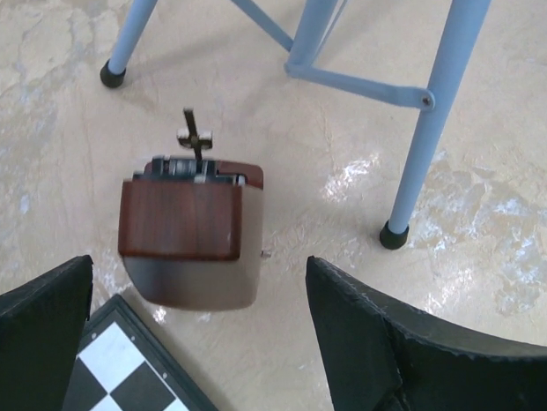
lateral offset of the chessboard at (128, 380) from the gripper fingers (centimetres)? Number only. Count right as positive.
-5.8
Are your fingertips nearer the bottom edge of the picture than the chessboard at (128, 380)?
No.
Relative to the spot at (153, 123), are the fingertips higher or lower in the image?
Lower.
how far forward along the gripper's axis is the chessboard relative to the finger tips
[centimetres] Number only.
0.7
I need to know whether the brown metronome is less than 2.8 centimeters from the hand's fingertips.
No.
